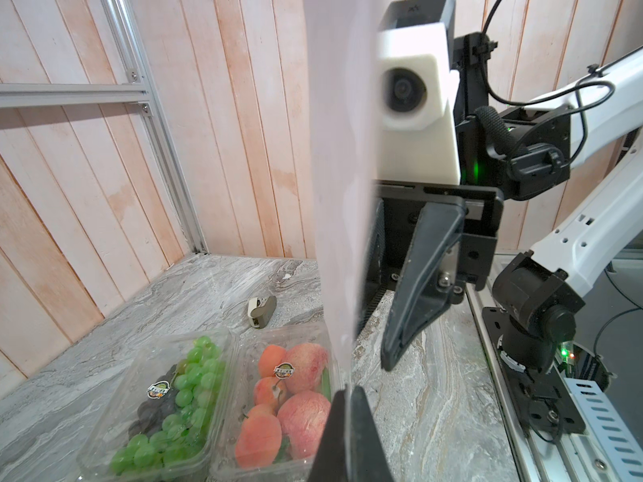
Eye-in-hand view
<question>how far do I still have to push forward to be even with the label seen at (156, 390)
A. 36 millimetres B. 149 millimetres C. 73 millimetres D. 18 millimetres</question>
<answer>B. 149 millimetres</answer>
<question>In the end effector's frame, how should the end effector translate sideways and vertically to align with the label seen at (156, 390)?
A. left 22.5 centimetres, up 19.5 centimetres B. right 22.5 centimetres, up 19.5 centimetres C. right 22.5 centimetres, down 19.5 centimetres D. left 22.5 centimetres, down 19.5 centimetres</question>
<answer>D. left 22.5 centimetres, down 19.5 centimetres</answer>
